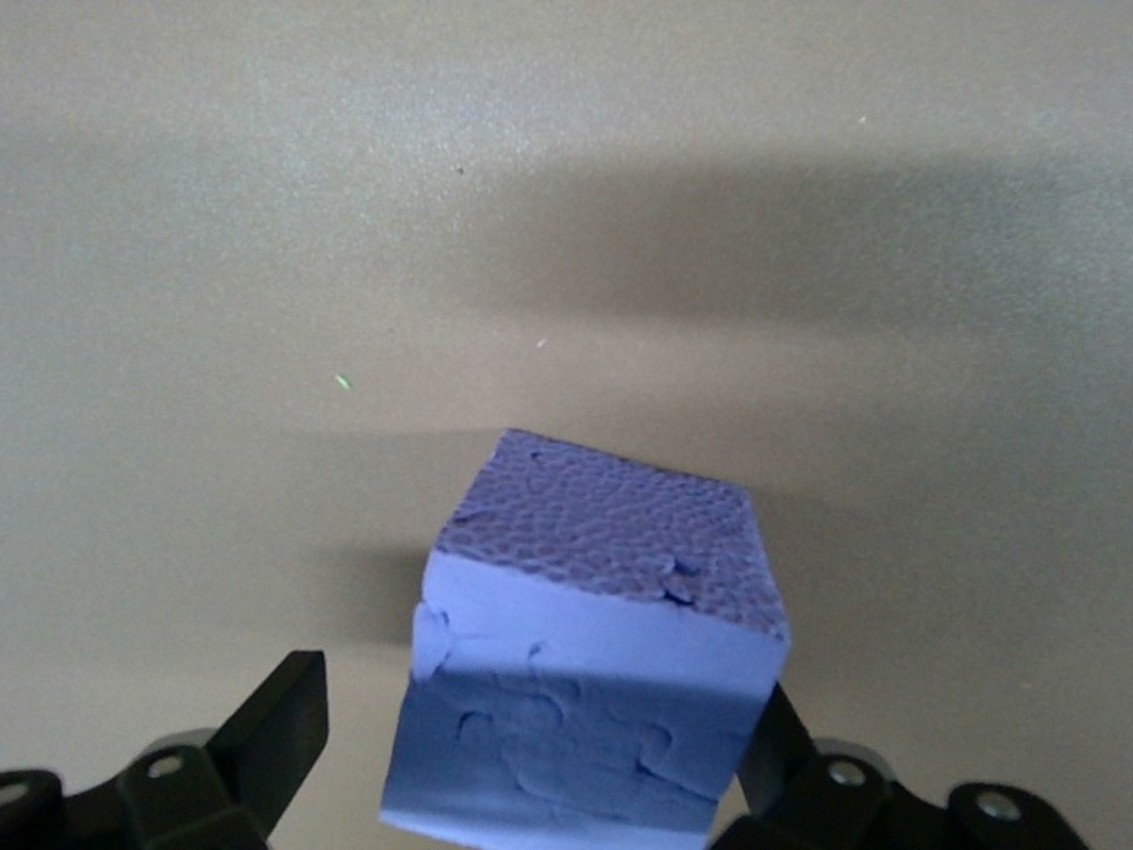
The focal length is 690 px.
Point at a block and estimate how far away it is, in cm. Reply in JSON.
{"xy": [604, 636], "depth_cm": 11.1}
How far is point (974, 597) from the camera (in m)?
0.165
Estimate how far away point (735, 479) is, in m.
0.162
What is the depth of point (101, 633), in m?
0.196
